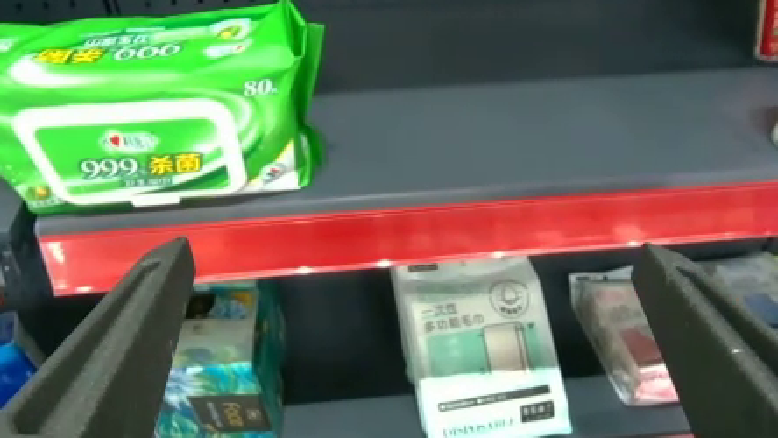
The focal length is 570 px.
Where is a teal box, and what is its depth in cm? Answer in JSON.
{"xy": [221, 409], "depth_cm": 62.1}
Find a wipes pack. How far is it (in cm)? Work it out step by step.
Pixel: (477, 340)
Edges: (408, 364), (551, 337)
Size in the image = √((551 - 408)² + (364 - 337)²) = 146 px
Physical size ≈ 17.9 cm
Depth = focal length × physical size / size in the image = 570 × 17.9 / 146 = 69.9 cm
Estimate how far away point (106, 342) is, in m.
0.099
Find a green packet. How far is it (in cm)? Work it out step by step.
Pixel: (123, 111)
Edges: (111, 17), (124, 204)
Size in the image = √((124 - 111)² + (204 - 17)²) = 187 px
Physical size ≈ 10.9 cm
Depth = focal length × physical size / size in the image = 570 × 10.9 / 187 = 33.2 cm
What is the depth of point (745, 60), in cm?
48.9
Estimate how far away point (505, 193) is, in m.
0.376
